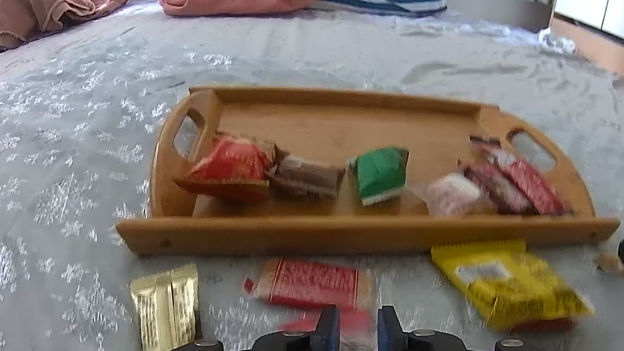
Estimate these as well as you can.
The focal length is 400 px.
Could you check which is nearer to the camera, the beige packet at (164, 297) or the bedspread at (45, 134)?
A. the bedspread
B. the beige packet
B. the beige packet
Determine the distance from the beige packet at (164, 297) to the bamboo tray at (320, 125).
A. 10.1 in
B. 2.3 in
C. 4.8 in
A. 10.1 in
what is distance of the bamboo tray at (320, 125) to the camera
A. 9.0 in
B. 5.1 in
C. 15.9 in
C. 15.9 in
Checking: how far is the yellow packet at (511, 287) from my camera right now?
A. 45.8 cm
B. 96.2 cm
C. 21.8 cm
C. 21.8 cm
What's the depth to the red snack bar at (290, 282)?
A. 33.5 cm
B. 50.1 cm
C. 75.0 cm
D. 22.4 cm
D. 22.4 cm
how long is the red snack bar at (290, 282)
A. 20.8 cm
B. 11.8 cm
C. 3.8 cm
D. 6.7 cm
D. 6.7 cm
